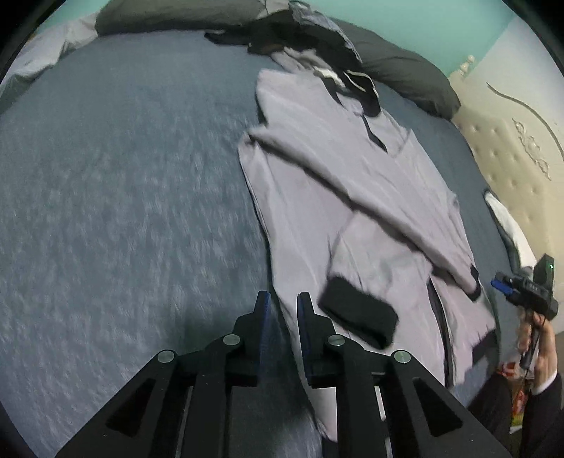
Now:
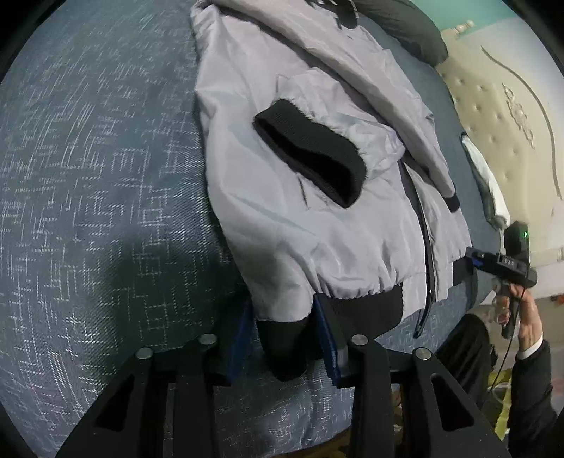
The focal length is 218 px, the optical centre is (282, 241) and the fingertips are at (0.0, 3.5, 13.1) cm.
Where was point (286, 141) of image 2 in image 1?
[339, 317]
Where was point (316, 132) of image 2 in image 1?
[362, 303]
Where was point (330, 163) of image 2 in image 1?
[372, 331]
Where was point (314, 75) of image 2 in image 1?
[358, 225]
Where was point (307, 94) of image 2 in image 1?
[355, 256]
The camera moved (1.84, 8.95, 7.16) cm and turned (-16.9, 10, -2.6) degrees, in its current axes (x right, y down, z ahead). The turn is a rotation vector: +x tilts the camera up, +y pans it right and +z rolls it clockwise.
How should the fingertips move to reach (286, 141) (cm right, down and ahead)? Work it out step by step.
In image 1: (339, 317)
Lens distortion: too large to triangulate
Depth by eye ≈ 13.0 cm
Right of the camera ≈ 0.2 cm
Down from the camera ≈ -6.5 cm
Offset = (right, down, depth) - fingertips = (0.2, -6.5, 13.0) - (0.0, 3.5, 13.1) = (0.2, -10.0, -0.1) cm
Would closing now pinch that exact spot? no
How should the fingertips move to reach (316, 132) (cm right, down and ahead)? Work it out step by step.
In image 1: (362, 303)
Lens distortion: too large to triangulate
Depth by eye ≈ 13.7 cm
Right of the camera ≈ 2.3 cm
Down from the camera ≈ -7.6 cm
Offset = (right, down, depth) - fingertips = (2.3, -7.6, 13.7) - (0.0, 3.5, 13.1) = (2.3, -11.1, 0.6) cm
Would closing now pinch that exact spot? no
